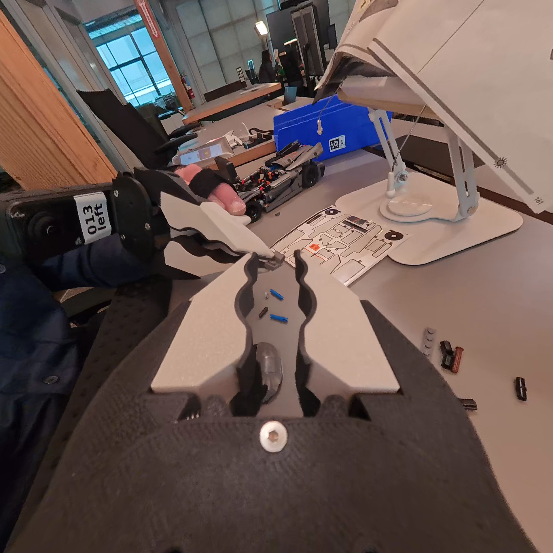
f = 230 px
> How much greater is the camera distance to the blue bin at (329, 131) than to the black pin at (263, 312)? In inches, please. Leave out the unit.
10.8
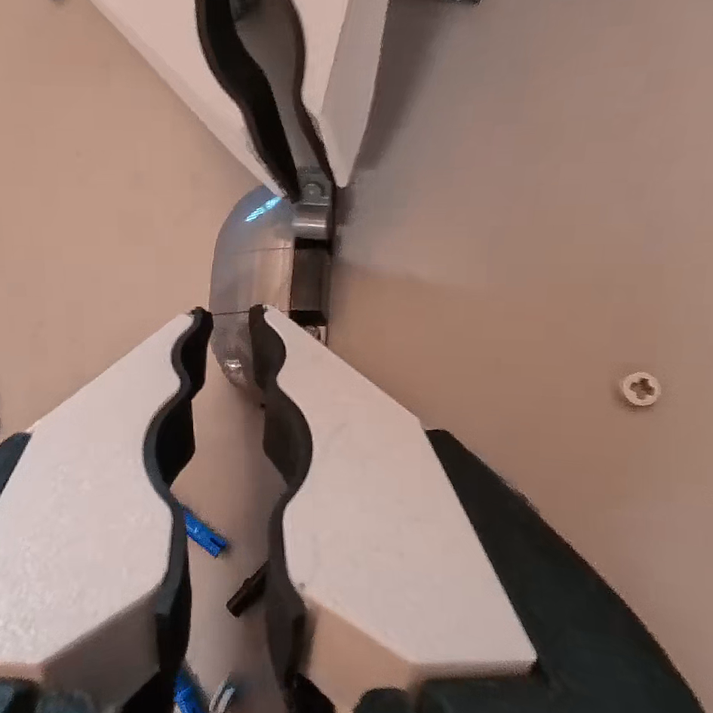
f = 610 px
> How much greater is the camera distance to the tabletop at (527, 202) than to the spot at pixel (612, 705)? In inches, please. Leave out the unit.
3.9
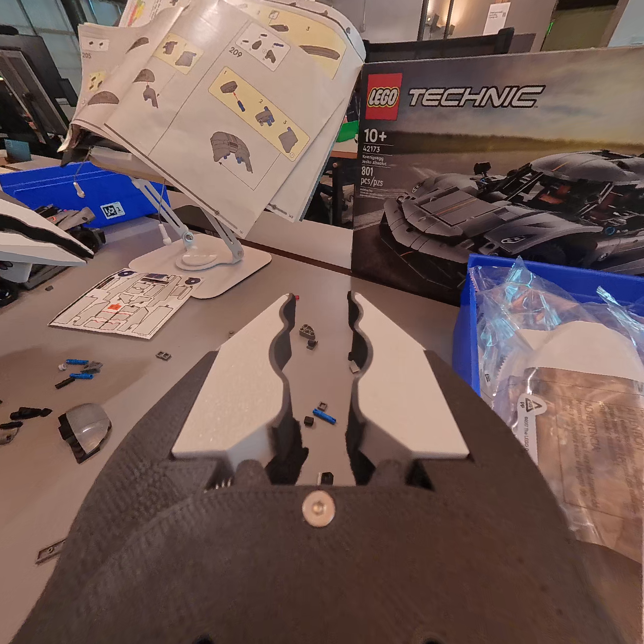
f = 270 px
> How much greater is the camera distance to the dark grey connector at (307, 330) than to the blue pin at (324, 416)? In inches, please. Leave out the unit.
3.5
